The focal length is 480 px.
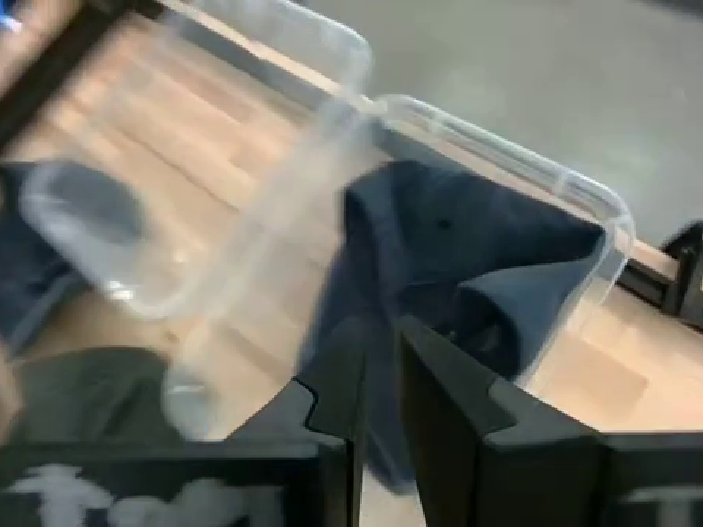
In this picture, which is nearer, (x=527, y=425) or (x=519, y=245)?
(x=527, y=425)

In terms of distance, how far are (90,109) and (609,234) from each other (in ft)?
1.990

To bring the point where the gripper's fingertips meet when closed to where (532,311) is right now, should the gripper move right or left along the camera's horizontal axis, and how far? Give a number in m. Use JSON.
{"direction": "right", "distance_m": 0.086}

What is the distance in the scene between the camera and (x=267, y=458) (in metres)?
0.034

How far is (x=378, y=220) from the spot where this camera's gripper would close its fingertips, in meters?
0.214

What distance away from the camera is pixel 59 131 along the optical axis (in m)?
0.596

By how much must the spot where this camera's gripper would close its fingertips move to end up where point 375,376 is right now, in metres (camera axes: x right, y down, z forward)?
(0.008, 0.061, 0.223)

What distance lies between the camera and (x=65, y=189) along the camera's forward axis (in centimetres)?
39.8

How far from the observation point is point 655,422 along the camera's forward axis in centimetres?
35.8

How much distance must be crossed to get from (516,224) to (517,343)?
0.263ft

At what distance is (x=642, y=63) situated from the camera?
129.1cm

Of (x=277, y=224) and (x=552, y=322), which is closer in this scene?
(x=552, y=322)

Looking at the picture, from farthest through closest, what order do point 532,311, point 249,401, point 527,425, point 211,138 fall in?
point 211,138, point 249,401, point 532,311, point 527,425

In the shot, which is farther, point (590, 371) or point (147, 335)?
point (147, 335)

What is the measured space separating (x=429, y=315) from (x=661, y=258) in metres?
0.204

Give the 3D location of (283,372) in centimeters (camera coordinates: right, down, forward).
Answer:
(-6.3, 10.0, 43.5)

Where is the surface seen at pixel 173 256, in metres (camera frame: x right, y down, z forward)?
(-0.189, -0.007, 0.500)

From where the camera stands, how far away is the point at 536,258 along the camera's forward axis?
0.961ft

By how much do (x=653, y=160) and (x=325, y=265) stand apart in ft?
3.690

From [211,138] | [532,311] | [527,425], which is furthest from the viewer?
[211,138]

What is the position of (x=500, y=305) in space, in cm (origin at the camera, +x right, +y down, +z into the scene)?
(7.9, 2.2, 25.2)

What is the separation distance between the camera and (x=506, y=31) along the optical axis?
1425mm

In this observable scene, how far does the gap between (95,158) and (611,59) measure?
1350 millimetres

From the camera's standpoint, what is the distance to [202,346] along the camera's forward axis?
1.512 ft

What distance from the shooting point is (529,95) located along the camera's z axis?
1.339 metres

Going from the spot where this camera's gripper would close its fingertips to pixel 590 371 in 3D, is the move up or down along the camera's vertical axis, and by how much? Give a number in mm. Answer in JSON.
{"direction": "down", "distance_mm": 68}

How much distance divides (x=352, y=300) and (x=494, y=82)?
1248mm
